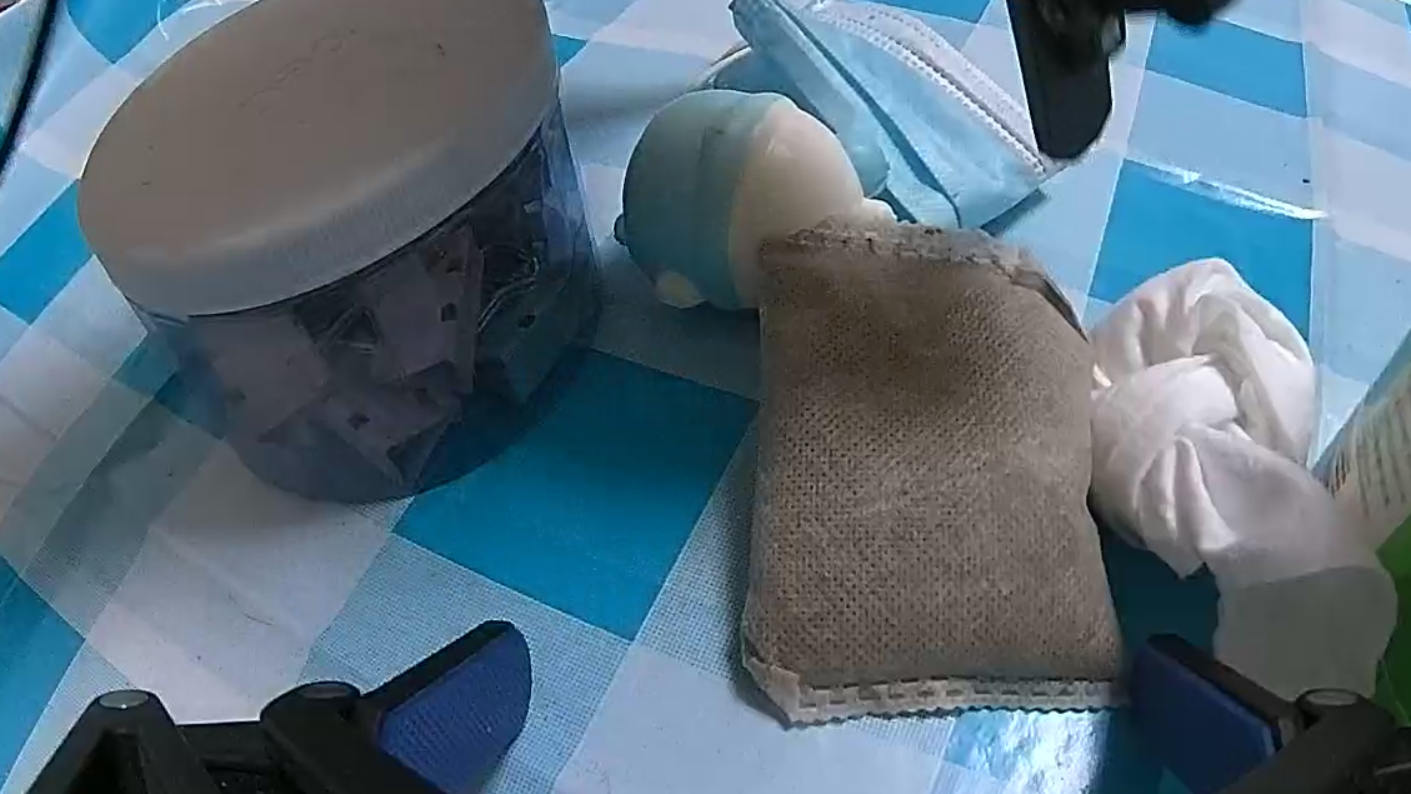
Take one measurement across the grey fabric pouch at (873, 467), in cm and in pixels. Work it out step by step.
Real span ~ 5.6 cm
Opposite edges: (755, 474), (1091, 456)
Span in pixels = sqrt((1091 - 755)**2 + (474 - 456)**2) = 336 px
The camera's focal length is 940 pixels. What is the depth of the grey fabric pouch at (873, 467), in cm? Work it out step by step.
Distance from the camera = focal length * real span / span in pixels = 940 * 5.6 / 336 = 15.7 cm
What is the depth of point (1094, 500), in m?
0.156
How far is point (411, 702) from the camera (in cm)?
10.3
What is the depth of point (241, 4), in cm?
30.5
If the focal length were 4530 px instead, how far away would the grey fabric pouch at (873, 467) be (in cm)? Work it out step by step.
Distance from the camera = focal length * real span / span in pixels = 4530 * 5.6 / 336 = 75.5 cm
